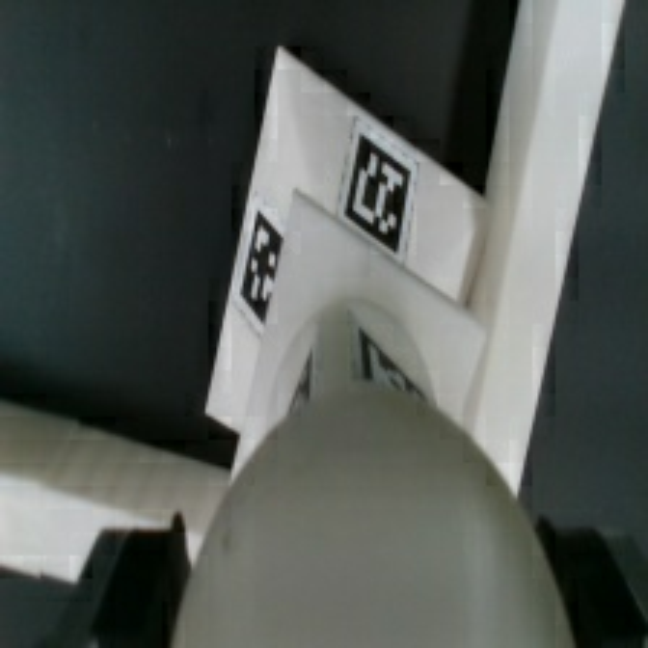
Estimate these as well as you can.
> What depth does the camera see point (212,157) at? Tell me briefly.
Relative to the camera, point (212,157) sits at a depth of 17.5 centimeters.
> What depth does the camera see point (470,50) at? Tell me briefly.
Relative to the camera, point (470,50) sits at a depth of 17.1 centimeters.
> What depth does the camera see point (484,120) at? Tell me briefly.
Relative to the camera, point (484,120) sits at a depth of 17.5 centimeters.
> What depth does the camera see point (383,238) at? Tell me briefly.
Relative to the camera, point (383,238) sits at a depth of 16.1 centimeters.
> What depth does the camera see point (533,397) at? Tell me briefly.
Relative to the camera, point (533,397) sits at a depth of 16.0 centimeters.
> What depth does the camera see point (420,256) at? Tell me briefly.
Relative to the camera, point (420,256) sits at a depth of 16.5 centimeters.
